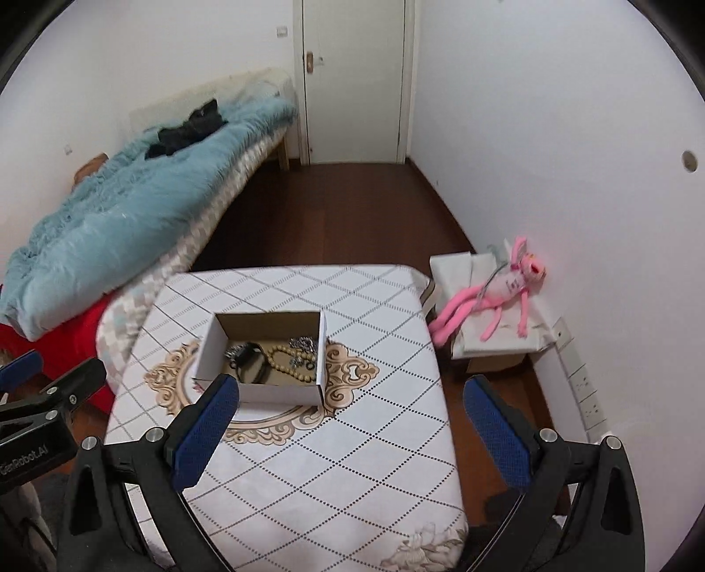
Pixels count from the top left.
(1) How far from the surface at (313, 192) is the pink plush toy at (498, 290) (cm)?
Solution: 143.4 cm
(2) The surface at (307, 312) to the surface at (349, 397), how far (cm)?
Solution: 13.7 cm
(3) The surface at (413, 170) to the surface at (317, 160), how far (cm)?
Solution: 83.9 cm
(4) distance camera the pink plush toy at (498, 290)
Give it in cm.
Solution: 78.2 cm
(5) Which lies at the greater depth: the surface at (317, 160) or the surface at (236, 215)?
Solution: the surface at (317, 160)
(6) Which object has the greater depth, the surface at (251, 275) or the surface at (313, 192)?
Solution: the surface at (313, 192)
